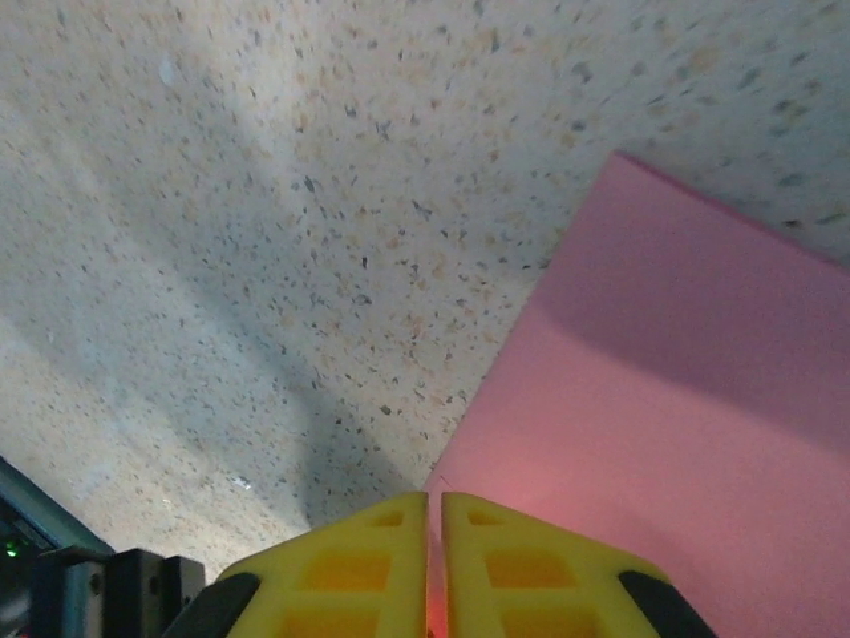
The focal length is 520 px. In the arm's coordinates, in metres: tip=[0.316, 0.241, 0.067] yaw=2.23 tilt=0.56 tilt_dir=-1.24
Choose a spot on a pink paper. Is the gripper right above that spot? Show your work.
Pink paper: at (659, 411)
Where the gripper would land: (539, 403)
Offset right in the image ~ 0.029 m
Offset up in the image ~ 0.005 m
Image right, in the arm's axes = (cos(yaw), sin(yaw)) = (cos(2.23), sin(2.23)) = (-0.612, 0.790)
Image up, in the arm's axes = (-sin(yaw), cos(yaw)) = (-0.790, -0.612)
Move = offset right * image right + offset up * image up = 0.029 * (-0.612, 0.790) + 0.005 * (-0.790, -0.612) = (-0.022, 0.020) m
Target = tip + move = (0.316, 0.241) + (-0.022, 0.020) = (0.294, 0.261) m
Length of the move = sqrt((-0.022)**2 + 0.020**2) = 0.030 m
Lined up (within 0.02 m)? 0.030 >= 0.02, so no
